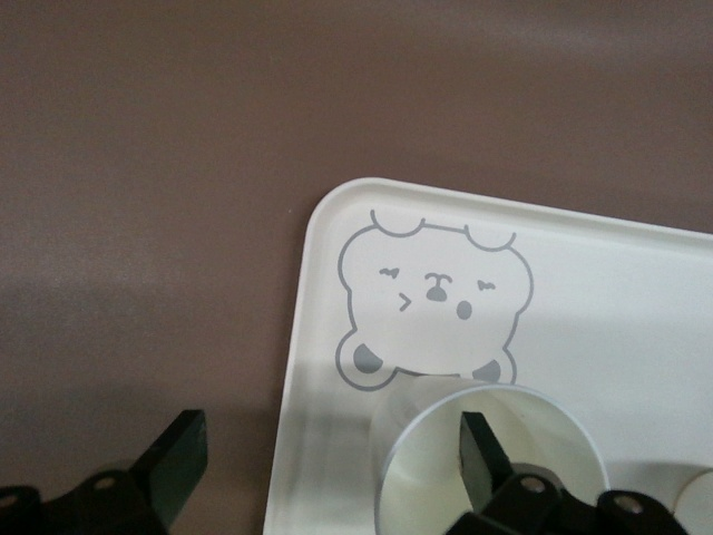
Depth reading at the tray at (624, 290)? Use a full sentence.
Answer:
The photo places the tray at (624, 290) at a depth of 9.3 in.
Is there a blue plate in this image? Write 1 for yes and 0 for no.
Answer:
0
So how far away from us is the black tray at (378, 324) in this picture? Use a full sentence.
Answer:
I don't see the black tray anywhere in the frame.
